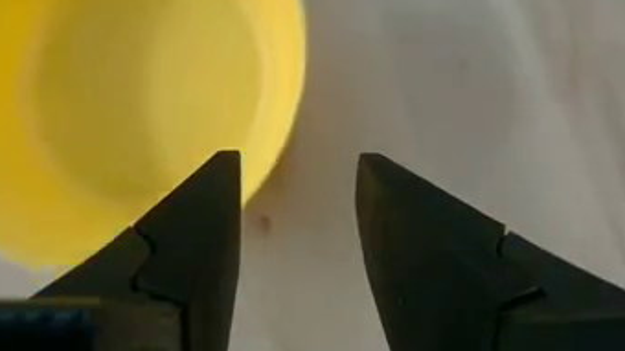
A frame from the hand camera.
Q: Which way must the yellow bowl seen at x=102, y=46 move, left or right in the image, to line up with the gripper?
A: right
Q: Picture the gripper moving 20cm forward the way it points: would its fingertips end up past the yellow bowl seen at x=102, y=46? Reply YES or NO.
A: YES
